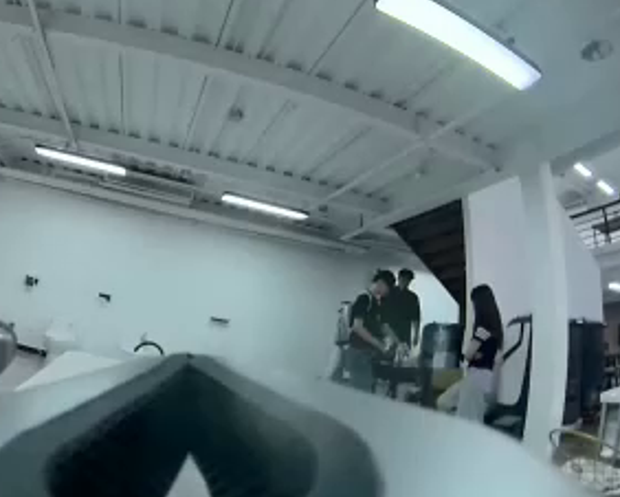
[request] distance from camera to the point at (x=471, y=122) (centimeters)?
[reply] around 281.3cm
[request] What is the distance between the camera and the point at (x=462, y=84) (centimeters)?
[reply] around 235.5cm
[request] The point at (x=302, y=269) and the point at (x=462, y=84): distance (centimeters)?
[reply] around 378.8cm
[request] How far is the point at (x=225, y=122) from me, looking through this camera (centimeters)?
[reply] around 289.8cm
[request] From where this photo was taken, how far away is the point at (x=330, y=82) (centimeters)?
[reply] around 235.5cm
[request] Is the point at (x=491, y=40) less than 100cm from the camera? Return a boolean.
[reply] false
